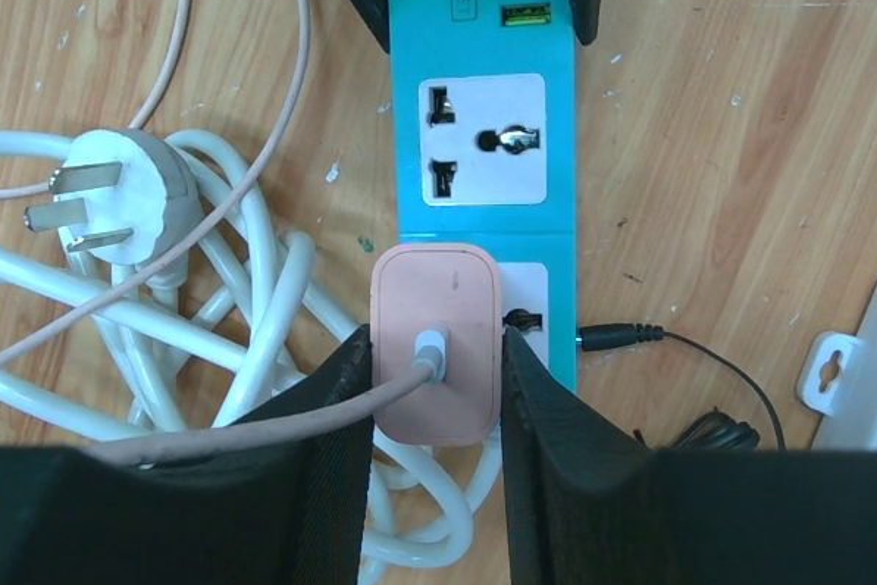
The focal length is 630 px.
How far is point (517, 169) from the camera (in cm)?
16.8
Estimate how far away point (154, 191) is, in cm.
15.6
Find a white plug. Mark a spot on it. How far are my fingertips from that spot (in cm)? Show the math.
Where the fingertips would meet: at (438, 341), depth ≈ 14.9 cm
White plug: at (125, 206), depth ≈ 15.9 cm
Ahead = object depth − fingertip depth = 15.9 − 14.9 = 1.0 cm
Right of the fingertips ≈ -8.0 cm
Down from the fingertips ≈ -3.2 cm
Total distance = √(ahead² + right² + down²) = √(1.0² + (-8.0)² + (-3.2)²) = 8.7 cm
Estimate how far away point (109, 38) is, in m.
0.198
